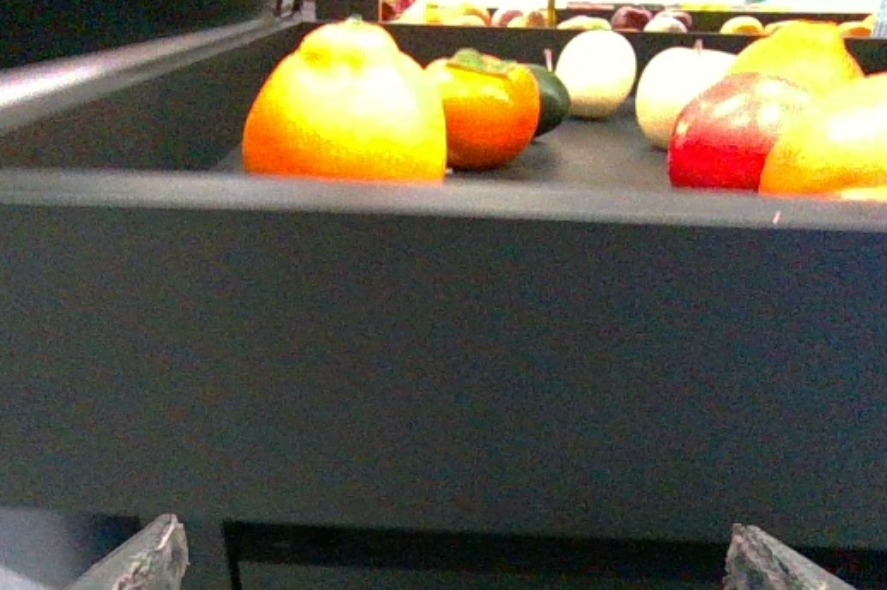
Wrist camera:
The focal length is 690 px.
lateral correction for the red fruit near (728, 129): right
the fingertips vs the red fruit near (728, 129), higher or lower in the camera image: lower
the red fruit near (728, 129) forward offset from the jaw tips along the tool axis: 0.271 metres
